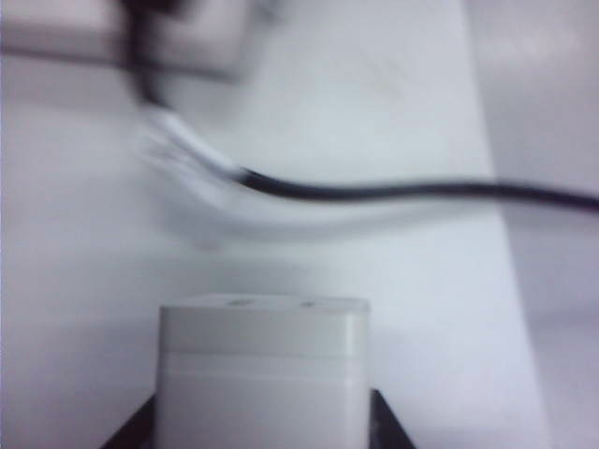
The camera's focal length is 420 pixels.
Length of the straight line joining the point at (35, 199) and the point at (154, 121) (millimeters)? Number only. 81
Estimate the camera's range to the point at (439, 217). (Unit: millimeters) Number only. 161
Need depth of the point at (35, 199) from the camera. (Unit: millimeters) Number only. 191
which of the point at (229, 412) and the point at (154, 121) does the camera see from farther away point at (154, 121)
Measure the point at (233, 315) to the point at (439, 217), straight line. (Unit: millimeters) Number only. 103
